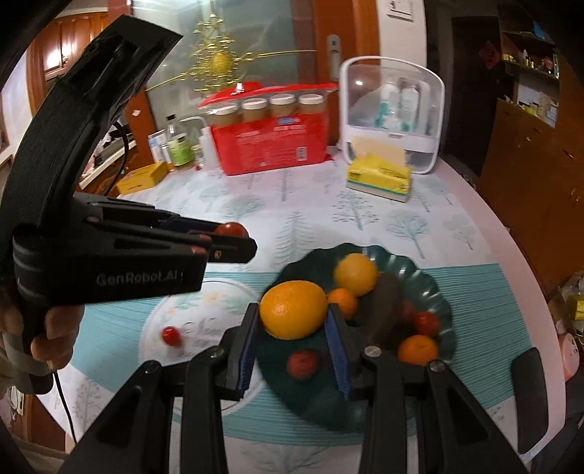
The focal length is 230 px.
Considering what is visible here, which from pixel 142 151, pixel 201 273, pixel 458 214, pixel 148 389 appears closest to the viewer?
pixel 148 389

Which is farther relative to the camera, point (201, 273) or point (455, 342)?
point (455, 342)

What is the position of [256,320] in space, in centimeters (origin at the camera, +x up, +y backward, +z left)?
(-3.4, -10.5, 1.8)

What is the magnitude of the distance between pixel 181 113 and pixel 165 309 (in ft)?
2.242

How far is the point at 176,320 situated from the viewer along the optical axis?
27.5cm

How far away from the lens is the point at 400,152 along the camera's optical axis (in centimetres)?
42.8

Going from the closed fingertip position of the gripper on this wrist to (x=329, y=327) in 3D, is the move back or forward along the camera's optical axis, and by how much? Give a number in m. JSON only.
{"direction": "back", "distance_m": 0.021}

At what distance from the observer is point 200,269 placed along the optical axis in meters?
0.081

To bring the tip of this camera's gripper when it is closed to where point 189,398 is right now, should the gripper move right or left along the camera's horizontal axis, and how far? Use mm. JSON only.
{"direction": "left", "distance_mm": 33}

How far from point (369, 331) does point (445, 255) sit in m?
0.222

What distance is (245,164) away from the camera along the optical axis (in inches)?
20.96

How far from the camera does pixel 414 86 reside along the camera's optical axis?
40.8 cm

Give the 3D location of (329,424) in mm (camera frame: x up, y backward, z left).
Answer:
(-160, -157, -34)

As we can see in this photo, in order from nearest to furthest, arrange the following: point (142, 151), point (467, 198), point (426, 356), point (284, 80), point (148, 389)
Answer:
point (148, 389) < point (426, 356) < point (467, 198) < point (284, 80) < point (142, 151)

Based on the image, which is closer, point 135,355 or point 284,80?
point 135,355

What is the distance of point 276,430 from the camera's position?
17.5cm

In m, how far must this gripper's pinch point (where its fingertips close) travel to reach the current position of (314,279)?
0.167

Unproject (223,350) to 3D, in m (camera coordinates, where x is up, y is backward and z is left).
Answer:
(-0.039, -0.078, 0.027)

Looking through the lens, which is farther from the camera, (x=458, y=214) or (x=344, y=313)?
(x=458, y=214)

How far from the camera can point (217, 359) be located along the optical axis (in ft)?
0.241

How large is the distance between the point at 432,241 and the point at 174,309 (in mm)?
434

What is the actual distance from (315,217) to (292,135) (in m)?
0.232

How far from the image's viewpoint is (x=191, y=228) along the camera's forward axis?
14.7 cm

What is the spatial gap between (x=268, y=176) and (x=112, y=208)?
0.462 metres

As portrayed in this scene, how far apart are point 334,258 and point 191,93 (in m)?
0.725

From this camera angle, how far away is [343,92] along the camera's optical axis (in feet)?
1.324

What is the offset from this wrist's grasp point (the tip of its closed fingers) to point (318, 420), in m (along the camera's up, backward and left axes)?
(-0.121, -0.032, -0.022)
